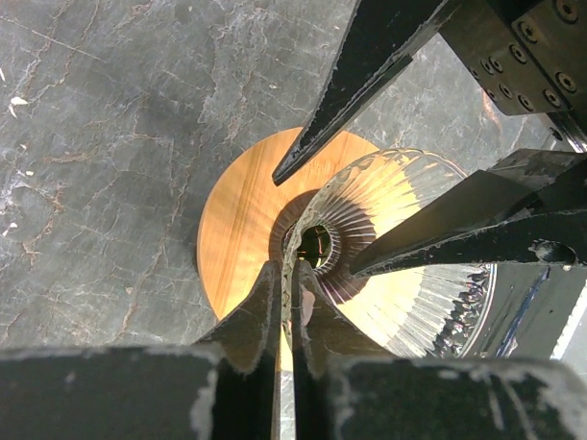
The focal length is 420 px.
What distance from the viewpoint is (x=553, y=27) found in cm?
8.7

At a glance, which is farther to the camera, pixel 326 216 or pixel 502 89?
pixel 326 216

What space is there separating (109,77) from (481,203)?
0.771ft

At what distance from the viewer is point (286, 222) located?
0.641ft

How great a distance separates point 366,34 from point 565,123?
2.75 inches

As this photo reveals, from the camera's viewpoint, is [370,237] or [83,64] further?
[83,64]

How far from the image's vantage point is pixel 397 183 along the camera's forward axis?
0.205 metres

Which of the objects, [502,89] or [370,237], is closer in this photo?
[502,89]

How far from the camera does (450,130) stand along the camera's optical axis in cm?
35.3

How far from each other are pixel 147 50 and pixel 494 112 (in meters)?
0.294

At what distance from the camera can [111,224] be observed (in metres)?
0.256

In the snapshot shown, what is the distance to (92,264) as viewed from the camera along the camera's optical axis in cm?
25.2

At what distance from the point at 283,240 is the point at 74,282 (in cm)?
14.1

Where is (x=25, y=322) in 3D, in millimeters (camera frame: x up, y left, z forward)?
(-59, 155, 238)

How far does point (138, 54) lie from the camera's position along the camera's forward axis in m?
0.265

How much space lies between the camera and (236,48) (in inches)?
11.35

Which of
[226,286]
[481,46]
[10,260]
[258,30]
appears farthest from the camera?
[258,30]

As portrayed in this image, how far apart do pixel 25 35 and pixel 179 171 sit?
11.8 centimetres

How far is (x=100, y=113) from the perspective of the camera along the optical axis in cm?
25.6

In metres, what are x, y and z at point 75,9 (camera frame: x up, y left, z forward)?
(0.129, 0.134, 0.252)

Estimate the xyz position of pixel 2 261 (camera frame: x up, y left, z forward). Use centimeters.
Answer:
(-2.4, 16.6, 23.5)

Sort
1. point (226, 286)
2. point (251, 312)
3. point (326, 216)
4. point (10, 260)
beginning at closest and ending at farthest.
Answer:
point (251, 312), point (226, 286), point (326, 216), point (10, 260)

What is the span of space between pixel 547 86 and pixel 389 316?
0.130 metres
